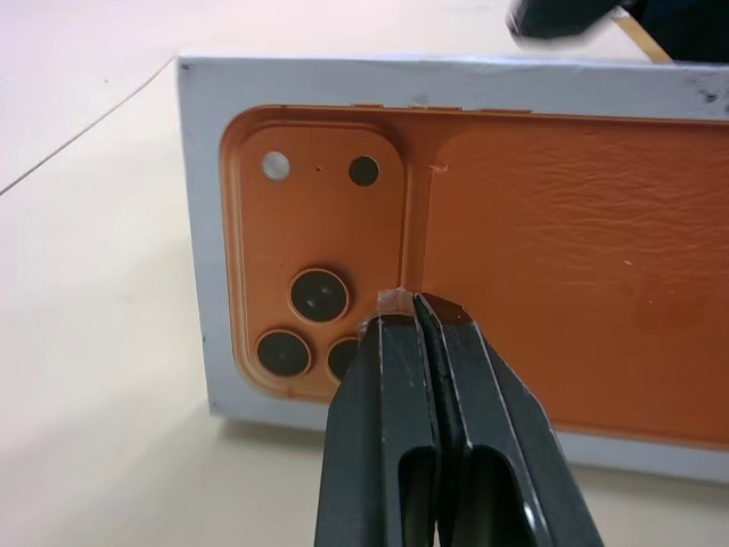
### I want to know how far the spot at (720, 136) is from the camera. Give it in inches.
3.5 in

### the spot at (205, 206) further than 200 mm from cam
No

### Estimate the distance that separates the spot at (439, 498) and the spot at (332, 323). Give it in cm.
6.2 cm

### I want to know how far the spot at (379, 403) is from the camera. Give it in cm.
6.3 cm

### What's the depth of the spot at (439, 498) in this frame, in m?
0.062 m

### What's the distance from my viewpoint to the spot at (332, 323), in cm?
11.8 cm

